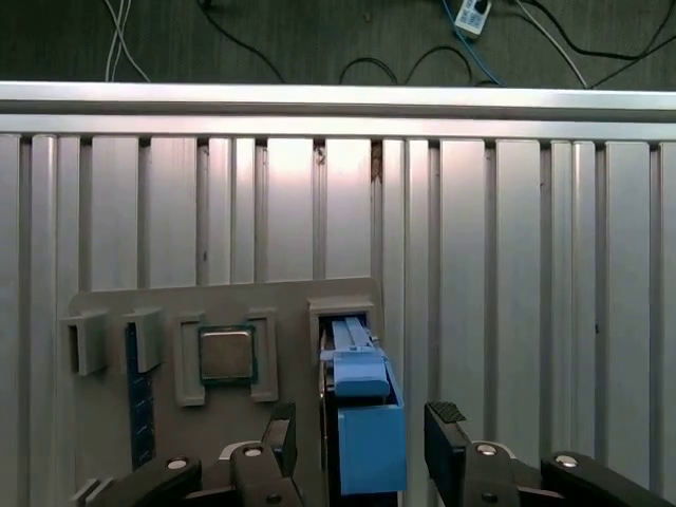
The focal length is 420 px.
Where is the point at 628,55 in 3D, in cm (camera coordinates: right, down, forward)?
(82.2, -56.9, 116.1)

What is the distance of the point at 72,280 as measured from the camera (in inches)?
11.15

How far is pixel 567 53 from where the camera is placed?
45.50 inches

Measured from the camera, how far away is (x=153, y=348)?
26.3 centimetres

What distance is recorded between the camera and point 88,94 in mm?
283

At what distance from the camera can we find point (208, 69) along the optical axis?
112.6cm

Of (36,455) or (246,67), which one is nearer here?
(36,455)

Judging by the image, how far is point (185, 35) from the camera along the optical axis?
1.12m

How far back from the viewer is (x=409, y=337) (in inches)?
11.42

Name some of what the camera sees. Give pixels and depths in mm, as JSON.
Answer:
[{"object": "disk", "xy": [364, 370], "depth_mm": 132}, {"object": "processor chip", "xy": [227, 354], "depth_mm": 264}]

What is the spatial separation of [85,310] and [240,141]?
0.15 meters

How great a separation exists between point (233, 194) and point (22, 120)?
152 mm

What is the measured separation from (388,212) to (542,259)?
0.11 m

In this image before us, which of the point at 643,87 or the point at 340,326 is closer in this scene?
the point at 340,326

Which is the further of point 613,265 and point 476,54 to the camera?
point 476,54

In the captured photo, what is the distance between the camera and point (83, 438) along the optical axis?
0.28 metres

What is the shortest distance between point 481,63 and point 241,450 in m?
1.27

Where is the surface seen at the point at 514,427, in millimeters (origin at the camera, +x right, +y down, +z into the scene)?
(125, 118, 291)
